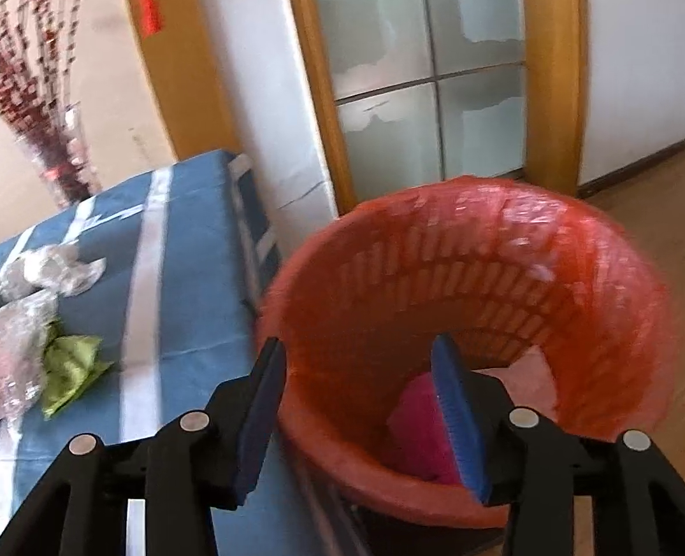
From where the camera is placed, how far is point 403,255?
36.4 cm

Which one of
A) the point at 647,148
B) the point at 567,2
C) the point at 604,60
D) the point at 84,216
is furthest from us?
the point at 647,148

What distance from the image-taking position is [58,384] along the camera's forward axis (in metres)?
0.21

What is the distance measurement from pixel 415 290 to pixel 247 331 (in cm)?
19.8

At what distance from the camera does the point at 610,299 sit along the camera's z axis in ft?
0.84

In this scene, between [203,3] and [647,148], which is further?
[647,148]

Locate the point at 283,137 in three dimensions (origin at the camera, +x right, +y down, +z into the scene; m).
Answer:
(-0.150, -0.351, 0.938)

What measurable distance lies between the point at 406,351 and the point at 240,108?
2.377 ft

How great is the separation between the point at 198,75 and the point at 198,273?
2.208ft

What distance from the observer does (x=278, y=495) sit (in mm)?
159

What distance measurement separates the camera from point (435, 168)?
4.916 feet

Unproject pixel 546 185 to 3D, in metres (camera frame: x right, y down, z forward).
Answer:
(0.889, -0.392, 1.521)

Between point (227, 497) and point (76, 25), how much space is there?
0.97 m

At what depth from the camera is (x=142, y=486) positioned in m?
0.07

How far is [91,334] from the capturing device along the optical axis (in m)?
0.27

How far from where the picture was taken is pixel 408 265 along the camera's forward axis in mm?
371

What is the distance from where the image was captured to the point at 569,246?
11.45 inches

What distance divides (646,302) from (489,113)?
4.726 feet

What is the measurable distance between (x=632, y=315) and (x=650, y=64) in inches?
70.38

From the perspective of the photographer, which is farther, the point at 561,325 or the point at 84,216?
the point at 84,216

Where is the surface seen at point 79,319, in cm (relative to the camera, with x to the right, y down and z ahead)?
(-22.5, 4.0, 28.3)

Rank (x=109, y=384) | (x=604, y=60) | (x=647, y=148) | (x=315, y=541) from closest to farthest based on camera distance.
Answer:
(x=315, y=541), (x=109, y=384), (x=604, y=60), (x=647, y=148)

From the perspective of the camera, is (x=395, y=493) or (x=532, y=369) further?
(x=532, y=369)
